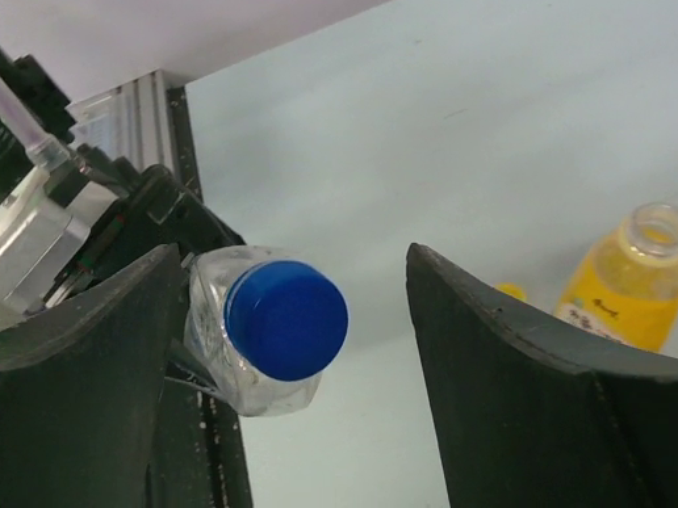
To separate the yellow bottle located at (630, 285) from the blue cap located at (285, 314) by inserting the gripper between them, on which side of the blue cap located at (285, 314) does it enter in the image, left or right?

Right

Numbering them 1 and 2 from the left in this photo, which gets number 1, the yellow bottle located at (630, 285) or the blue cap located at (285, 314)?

The blue cap

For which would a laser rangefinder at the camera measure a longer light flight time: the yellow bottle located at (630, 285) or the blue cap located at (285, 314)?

The yellow bottle

